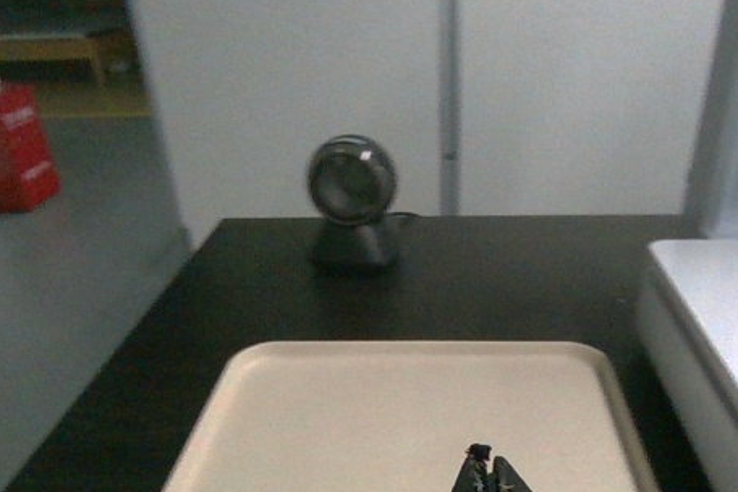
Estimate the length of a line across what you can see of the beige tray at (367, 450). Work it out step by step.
Actual span ≈ 30.5 cm
Opposite edges: (184, 448), (642, 455)
Span in the image = √((642 − 184)² + (455 − 448)²) = 458 px
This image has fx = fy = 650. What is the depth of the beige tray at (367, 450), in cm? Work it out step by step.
Depth = focal length × actual span / span in the image = 650 × 30.5 / 458 = 43.3 cm
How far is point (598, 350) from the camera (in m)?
0.54
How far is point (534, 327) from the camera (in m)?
0.58
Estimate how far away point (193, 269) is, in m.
0.70
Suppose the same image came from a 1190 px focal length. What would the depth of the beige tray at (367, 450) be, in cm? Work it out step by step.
Depth = focal length × actual span / span in the image = 1190 × 30.5 / 458 = 79.2 cm
